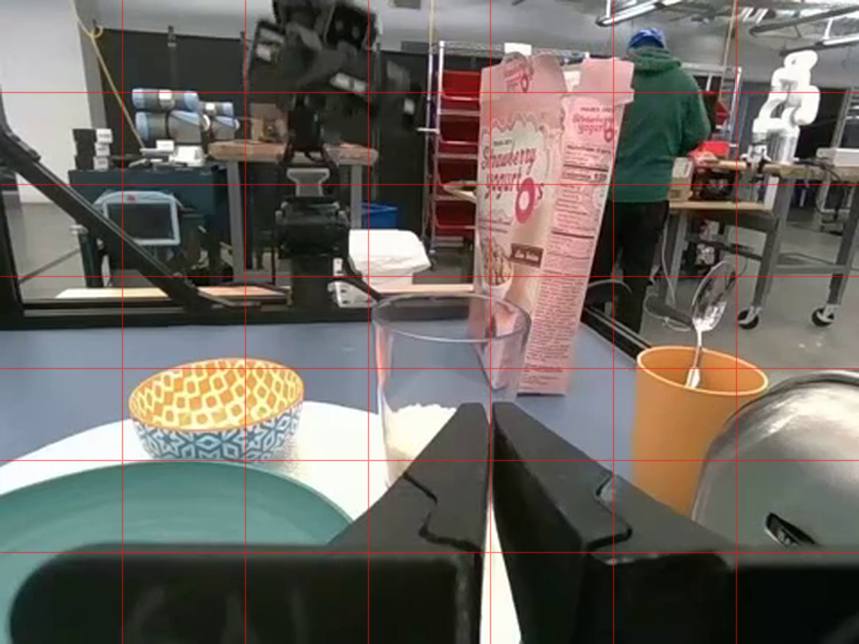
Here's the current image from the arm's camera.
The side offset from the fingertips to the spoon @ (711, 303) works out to 0.181 meters to the right.
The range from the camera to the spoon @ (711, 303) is 0.396 meters.
